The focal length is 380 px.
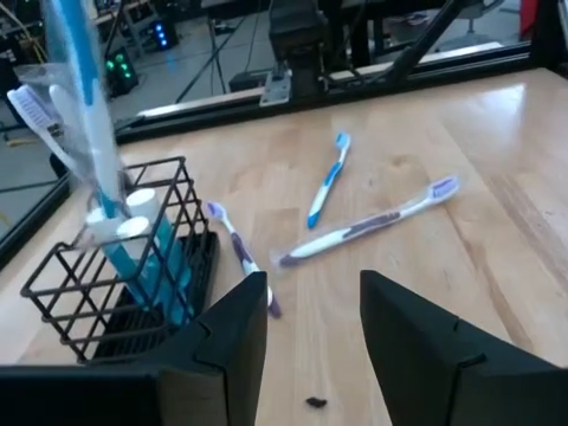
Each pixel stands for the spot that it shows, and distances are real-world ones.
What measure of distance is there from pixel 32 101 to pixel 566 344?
380 mm

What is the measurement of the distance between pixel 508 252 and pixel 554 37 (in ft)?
1.445

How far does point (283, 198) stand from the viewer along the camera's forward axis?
0.437 meters

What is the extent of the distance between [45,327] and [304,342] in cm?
24.1

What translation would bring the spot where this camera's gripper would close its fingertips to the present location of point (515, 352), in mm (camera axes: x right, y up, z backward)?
(30, -3, 47)

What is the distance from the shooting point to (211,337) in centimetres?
6.6

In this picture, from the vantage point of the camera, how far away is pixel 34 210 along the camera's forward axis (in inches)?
20.03

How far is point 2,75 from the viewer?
3.532 m

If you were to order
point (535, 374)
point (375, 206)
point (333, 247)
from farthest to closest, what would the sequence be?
point (375, 206), point (333, 247), point (535, 374)

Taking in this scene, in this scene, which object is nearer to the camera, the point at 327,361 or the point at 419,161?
the point at 327,361

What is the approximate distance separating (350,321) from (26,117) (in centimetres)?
27.1

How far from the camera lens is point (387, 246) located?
1.104 feet

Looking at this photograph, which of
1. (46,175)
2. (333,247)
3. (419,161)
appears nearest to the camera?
(333,247)

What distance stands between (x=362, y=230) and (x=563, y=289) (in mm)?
155

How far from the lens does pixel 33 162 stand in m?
3.229

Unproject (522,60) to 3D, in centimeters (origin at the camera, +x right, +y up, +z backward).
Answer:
(36.2, 23.1, -58.7)

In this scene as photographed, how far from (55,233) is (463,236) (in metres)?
0.470

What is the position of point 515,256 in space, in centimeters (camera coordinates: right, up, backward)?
(17.8, -3.3, -29.7)

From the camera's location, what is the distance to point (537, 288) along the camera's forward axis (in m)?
0.270

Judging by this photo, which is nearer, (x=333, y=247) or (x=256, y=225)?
(x=333, y=247)

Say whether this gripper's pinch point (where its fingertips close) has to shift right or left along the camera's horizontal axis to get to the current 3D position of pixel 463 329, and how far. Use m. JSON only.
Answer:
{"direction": "right", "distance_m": 0.025}

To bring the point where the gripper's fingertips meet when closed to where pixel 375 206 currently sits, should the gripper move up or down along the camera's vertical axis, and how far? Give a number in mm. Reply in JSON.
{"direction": "up", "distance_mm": 27}

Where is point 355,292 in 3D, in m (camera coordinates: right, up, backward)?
(0.056, -0.063, -0.301)

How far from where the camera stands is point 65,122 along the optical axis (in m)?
0.248

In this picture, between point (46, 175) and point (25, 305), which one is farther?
point (46, 175)

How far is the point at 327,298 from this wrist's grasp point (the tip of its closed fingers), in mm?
200

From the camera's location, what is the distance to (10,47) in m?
3.490
